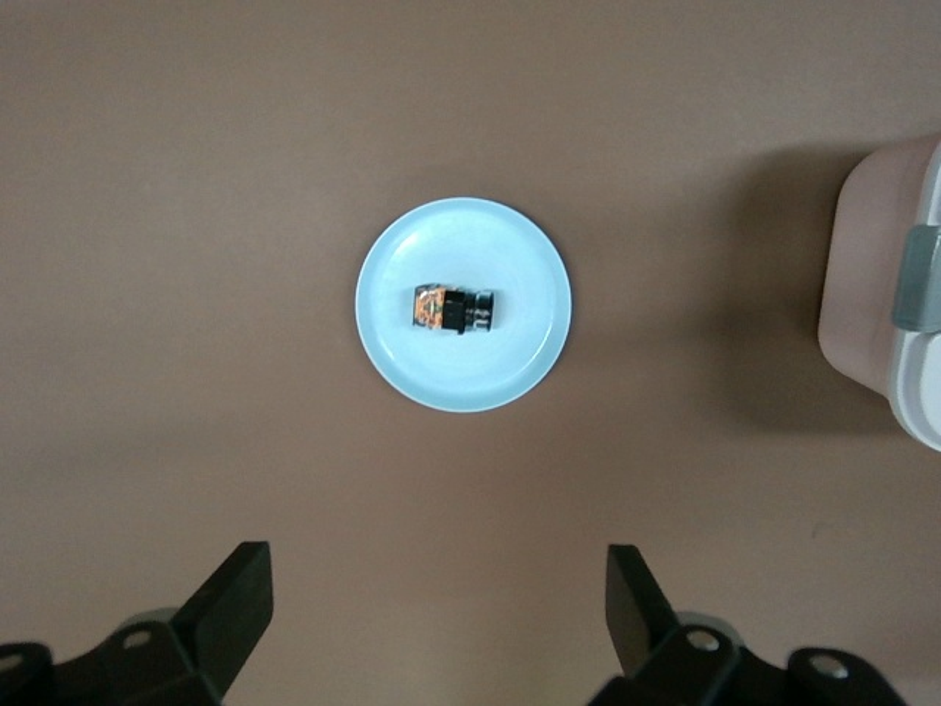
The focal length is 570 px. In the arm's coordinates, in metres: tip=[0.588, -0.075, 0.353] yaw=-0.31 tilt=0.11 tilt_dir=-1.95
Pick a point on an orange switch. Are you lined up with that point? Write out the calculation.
Orange switch: pixel (453, 309)
Going straight down, the gripper lands at: (466, 350)
Offset right in the picture: about -0.009 m
Offset up in the picture: about 0.040 m
Picture right, in the arm's axes = (cos(yaw), sin(yaw)) = (cos(-0.31), sin(-0.31)) = (0.952, -0.305)
Picture up, in the arm's axes = (-sin(yaw), cos(yaw)) = (0.305, 0.952)
Move = offset right * picture right + offset up * picture up = -0.009 * (0.952, -0.305) + 0.040 * (0.305, 0.952) = (0.004, 0.041) m
Goal = tip + move = (0.588, -0.075) + (0.004, 0.041) = (0.592, -0.034) m
Distance to move = sqrt(0.004^2 + 0.041^2) = 0.041 m
Lined up (within 0.02 m)? 0.041 >= 0.02, so no
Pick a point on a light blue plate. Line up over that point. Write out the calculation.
Light blue plate: pixel (485, 377)
Going straight down, the gripper lands at: (466, 350)
Offset right in the picture: about 0.017 m
Offset up in the picture: about -0.026 m
Picture right, in the arm's axes = (cos(yaw), sin(yaw)) = (cos(-0.31), sin(-0.31)) = (0.952, -0.305)
Picture up, in the arm's axes = (-sin(yaw), cos(yaw)) = (0.305, 0.952)
Move = offset right * picture right + offset up * picture up = 0.017 * (0.952, -0.305) + (-0.026) * (0.305, 0.952) = (0.008, -0.030) m
Goal = tip + move = (0.588, -0.075) + (0.008, -0.030) = (0.596, -0.105) m
Distance to move = sqrt(0.008^2 + (-0.030)^2) = 0.031 m
Already lined up (within 0.02 m)? 0.031 >= 0.02, so no
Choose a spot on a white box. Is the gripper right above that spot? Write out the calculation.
White box: pixel (899, 296)
Going straight down, the gripper lands at: (466, 350)
Offset right in the picture: about 0.279 m
Offset up in the picture: about 0.056 m
Picture right, in the arm's axes = (cos(yaw), sin(yaw)) = (cos(-0.31), sin(-0.31)) = (0.952, -0.305)
Picture up, in the arm's axes = (-sin(yaw), cos(yaw)) = (0.305, 0.952)
Move = offset right * picture right + offset up * picture up = 0.279 * (0.952, -0.305) + 0.056 * (0.305, 0.952) = (0.283, -0.032) m
Goal = tip + move = (0.588, -0.075) + (0.283, -0.032) = (0.871, -0.107) m
Distance to move = sqrt(0.283^2 + (-0.032)^2) = 0.285 m
Lined up (within 0.02 m)? 0.285 >= 0.02, so no
